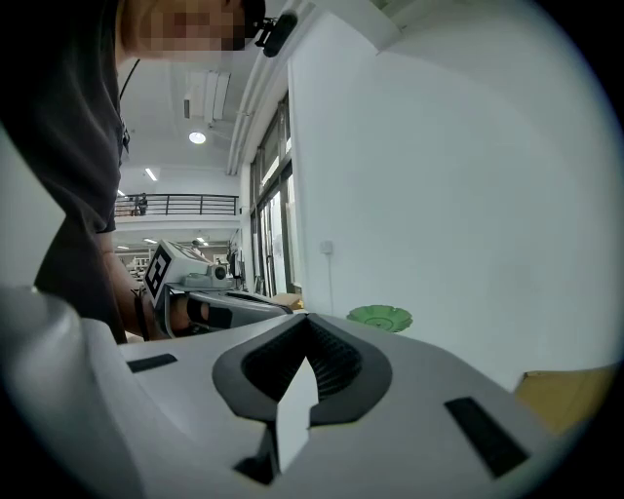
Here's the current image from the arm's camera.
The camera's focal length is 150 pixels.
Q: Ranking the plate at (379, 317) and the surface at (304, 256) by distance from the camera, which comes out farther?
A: The surface at (304, 256).
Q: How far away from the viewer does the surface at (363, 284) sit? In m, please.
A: 0.77m.
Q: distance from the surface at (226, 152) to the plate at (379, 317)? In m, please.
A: 7.23m.
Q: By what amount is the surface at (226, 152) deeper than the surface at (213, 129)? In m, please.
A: 1.51m.
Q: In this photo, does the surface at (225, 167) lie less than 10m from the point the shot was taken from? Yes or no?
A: Yes.
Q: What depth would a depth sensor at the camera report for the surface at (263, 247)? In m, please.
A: 3.67m.
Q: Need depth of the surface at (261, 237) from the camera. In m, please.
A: 3.76m.
